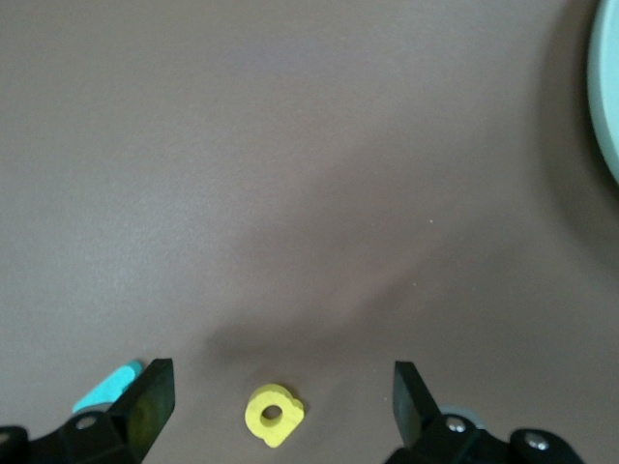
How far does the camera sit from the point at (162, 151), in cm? Somewhere near 18.5 centimeters.
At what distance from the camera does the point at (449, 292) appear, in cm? Somewhere near 19.2 centimeters.
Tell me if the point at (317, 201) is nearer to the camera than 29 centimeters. Yes.
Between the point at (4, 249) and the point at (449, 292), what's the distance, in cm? Roughly 22.4 centimeters in a straight line.
